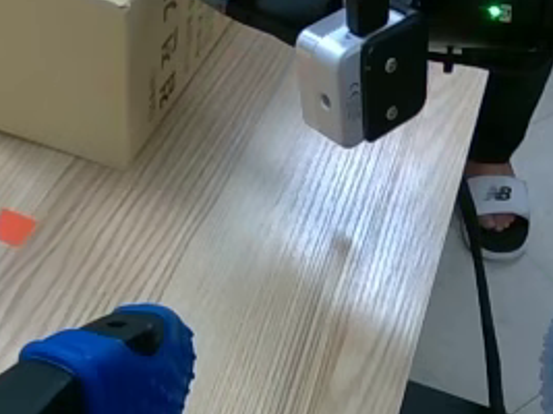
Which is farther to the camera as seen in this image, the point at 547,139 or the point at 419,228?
the point at 547,139

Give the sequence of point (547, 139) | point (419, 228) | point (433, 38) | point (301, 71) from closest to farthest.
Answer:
1. point (301, 71)
2. point (433, 38)
3. point (419, 228)
4. point (547, 139)

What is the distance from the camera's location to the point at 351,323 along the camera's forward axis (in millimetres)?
386

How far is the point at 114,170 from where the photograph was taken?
0.440 metres

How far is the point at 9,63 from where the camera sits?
0.412 meters

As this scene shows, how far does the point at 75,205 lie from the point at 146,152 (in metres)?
0.054

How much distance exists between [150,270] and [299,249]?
0.248ft

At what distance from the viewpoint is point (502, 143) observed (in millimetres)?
1460

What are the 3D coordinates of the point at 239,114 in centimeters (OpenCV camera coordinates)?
(-2.1, -5.2, 48.1)

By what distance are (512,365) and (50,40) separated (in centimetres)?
105.0

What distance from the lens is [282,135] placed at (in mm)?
473

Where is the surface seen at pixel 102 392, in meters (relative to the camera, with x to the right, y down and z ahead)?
(-0.023, 0.024, 0.105)

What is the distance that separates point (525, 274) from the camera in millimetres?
1406

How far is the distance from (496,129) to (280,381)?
3.823 feet

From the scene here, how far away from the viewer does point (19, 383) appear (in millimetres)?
99

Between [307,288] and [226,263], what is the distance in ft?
0.137

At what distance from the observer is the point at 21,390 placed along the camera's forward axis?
0.322ft

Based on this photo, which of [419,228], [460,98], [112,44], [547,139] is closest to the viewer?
[112,44]

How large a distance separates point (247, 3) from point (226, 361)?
0.160 meters

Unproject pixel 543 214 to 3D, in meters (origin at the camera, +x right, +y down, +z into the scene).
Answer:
(0.500, 0.015, 1.516)

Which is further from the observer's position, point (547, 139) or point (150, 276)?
point (547, 139)

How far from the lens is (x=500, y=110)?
141.6 cm
